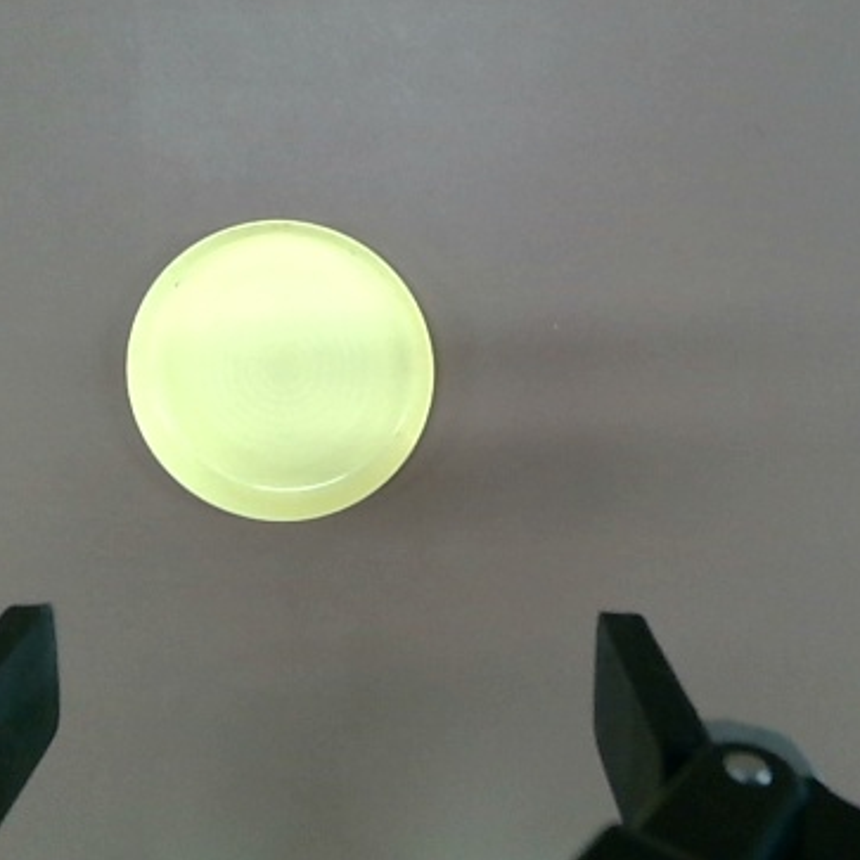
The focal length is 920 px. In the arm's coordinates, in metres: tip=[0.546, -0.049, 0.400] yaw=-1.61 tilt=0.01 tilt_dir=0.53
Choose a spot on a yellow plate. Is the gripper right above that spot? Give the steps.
Yellow plate: pixel (280, 363)
Where the gripper would land: (375, 325)
Error right in the image ≈ -0.059 m
Error up in the image ≈ -0.022 m
Image right, in the arm's axes = (cos(yaw), sin(yaw)) = (cos(-1.61), sin(-1.61)) = (-0.039, -0.999)
Image up, in the arm's axes = (-sin(yaw), cos(yaw)) = (0.999, -0.039)
Move = error right · image right + error up · image up = -0.059 · (-0.039, -0.999) + (-0.022) · (0.999, -0.039) = (-0.020, 0.060) m
New position = tip + move = (0.546, -0.049) + (-0.020, 0.060) = (0.526, 0.011) m
Distance to move = √((-0.020)² + 0.060²) = 0.063 m
Lined up (within 0.02 m)? 0.063 ≥ 0.02, so no
